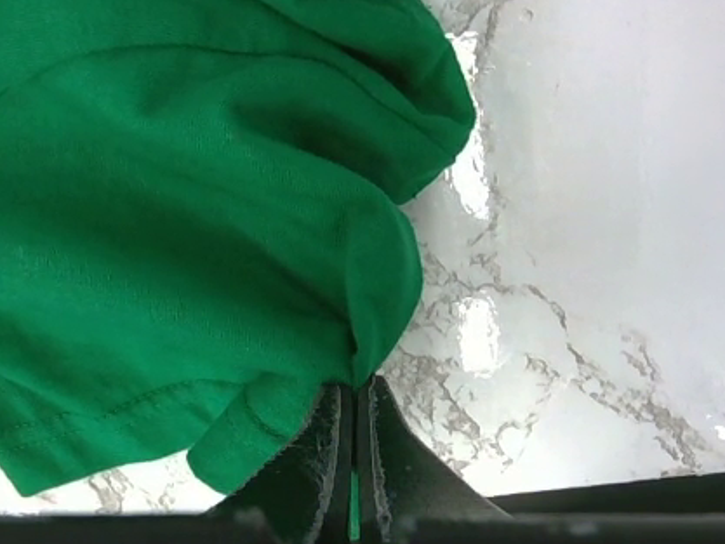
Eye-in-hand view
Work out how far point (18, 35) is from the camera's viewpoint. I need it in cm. Somewhere near 15.9 centimetres.
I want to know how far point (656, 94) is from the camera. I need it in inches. The depth is 6.5 inches.
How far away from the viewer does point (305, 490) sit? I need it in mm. Looks like 84 millimetres.
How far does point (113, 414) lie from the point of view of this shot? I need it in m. About 0.186 metres from the camera.
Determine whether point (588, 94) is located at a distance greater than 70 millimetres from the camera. yes
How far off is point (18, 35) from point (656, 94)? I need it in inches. roughly 6.0 inches
